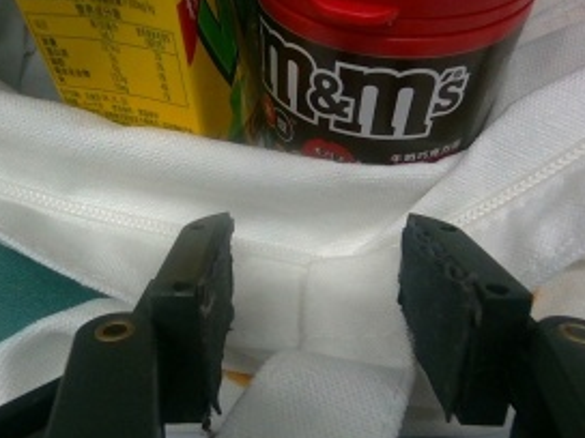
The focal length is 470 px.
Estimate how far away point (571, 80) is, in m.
0.114
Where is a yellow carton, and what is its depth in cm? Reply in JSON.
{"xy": [136, 39], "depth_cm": 10.5}
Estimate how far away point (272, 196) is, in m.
0.119
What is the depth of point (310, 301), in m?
0.104
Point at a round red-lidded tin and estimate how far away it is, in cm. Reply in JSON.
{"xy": [386, 46], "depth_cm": 9.2}
